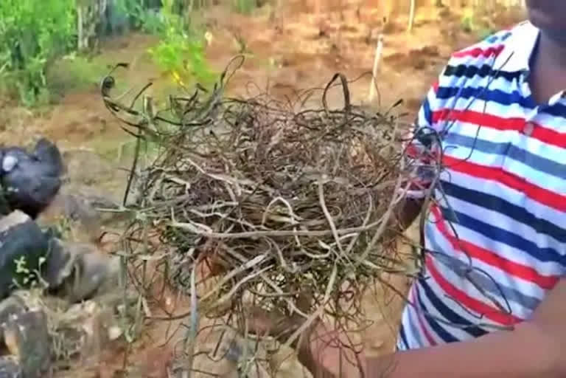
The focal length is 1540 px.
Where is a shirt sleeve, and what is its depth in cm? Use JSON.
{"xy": [422, 148], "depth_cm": 240.7}
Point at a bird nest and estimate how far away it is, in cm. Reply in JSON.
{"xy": [265, 198], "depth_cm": 222.3}
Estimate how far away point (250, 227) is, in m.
2.192
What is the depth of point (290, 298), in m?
2.206
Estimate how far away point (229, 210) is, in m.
2.205
